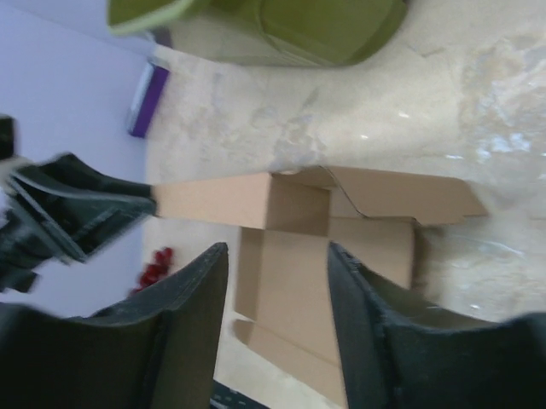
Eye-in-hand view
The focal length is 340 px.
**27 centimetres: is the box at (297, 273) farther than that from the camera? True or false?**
True

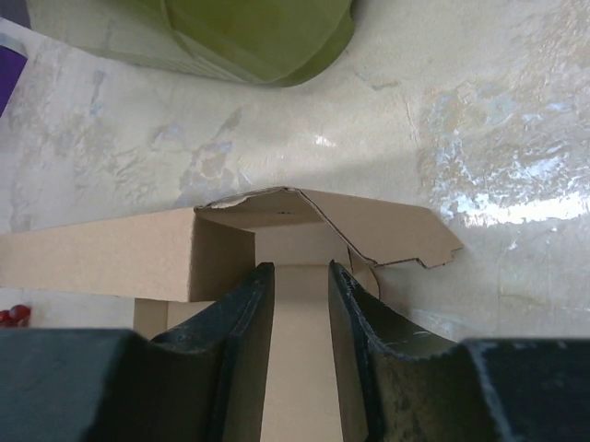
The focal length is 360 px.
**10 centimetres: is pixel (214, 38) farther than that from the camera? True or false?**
True

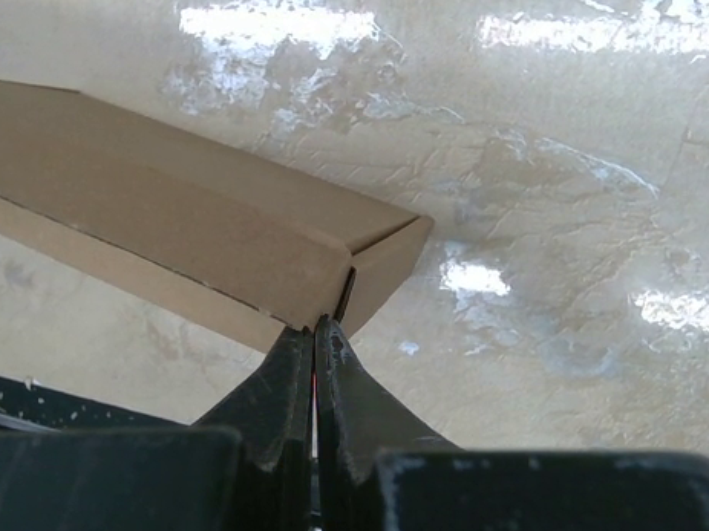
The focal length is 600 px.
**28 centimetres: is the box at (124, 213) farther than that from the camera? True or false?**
False

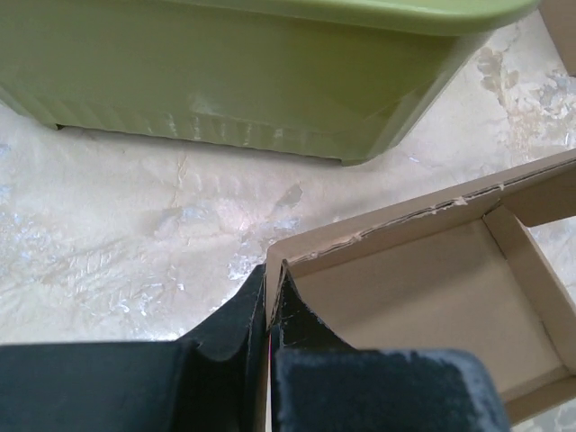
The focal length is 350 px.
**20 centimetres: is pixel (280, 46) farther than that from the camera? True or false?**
False

